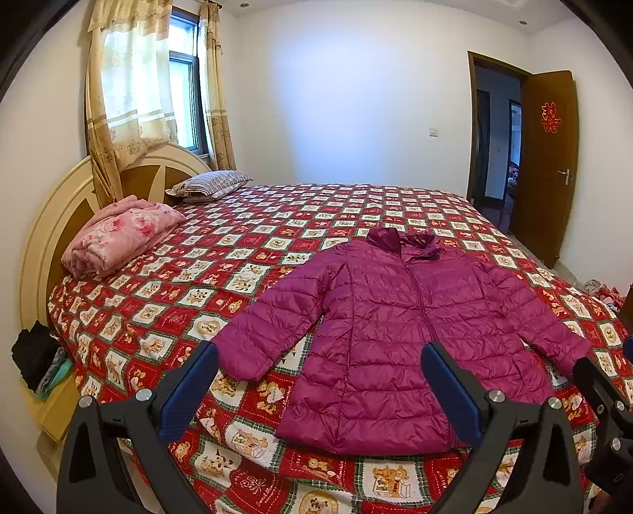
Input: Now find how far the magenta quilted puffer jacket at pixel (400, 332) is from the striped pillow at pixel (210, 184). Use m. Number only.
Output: 1.481
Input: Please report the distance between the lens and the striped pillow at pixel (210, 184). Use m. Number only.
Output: 1.406
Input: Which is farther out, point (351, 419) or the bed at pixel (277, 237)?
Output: bed at pixel (277, 237)
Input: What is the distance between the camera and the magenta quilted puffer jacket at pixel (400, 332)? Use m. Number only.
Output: 0.403
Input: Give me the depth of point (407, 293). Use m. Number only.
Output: 0.497
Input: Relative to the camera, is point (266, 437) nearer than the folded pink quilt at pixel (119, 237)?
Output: yes
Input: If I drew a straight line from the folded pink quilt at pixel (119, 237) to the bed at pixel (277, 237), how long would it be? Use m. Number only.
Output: 0.630
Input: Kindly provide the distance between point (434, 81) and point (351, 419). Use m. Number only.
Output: 2.728
